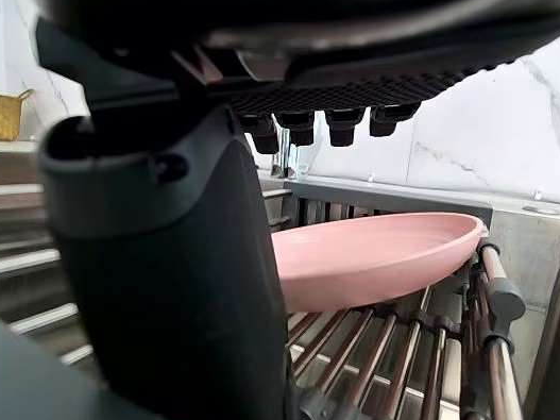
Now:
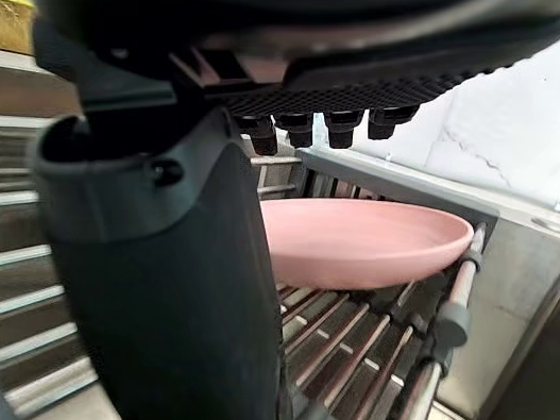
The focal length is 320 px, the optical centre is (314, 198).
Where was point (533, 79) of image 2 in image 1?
[486, 85]
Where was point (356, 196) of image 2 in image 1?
[351, 216]
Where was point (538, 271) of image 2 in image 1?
[542, 255]
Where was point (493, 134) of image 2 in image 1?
[462, 140]
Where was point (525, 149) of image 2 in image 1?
[494, 148]
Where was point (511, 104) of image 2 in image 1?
[472, 111]
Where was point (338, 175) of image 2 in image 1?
[330, 199]
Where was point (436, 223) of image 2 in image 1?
[441, 222]
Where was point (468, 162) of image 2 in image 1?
[445, 170]
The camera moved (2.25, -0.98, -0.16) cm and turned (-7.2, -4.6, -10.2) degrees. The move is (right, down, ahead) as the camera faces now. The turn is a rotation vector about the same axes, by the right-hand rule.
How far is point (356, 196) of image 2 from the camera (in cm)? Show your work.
In image 1: (351, 216)
Lens distortion: small
With the camera's turn undone = (351, 216) rotated by (7.2, 4.6, 10.2) degrees = (377, 185)
Shift in x = 377 − 356 = 21 px
Pixels from centre = 377 − 314 = 63 px
Depth = (focal length × move right − pixels from centre × move ahead) / shift = (320 × 2.25 − 63 × (-0.16)) / 21 = (720 − (-10.08)) / 21 = 730.08 / 21 = 34.8 cm
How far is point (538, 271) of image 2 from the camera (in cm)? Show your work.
In image 1: (542, 255)
Lens distortion: small
With the camera's turn undone = (542, 255) rotated by (7.2, 4.6, 10.2) degrees = (566, 260)
Shift in x = 566 − 538 = 28 px
Pixels from centre = 566 − 314 = 252 px
Depth = (focal length × move right − pixels from centre × move ahead) / shift = (320 × 2.25 − 252 × (-0.16)) / 28 = (720 − (-40.32)) / 28 = 760.32 / 28 = 27.2 cm
